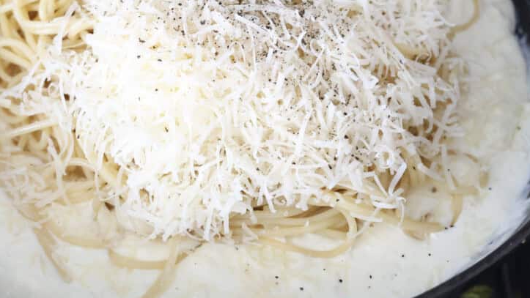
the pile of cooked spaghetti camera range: 474 millimeters.
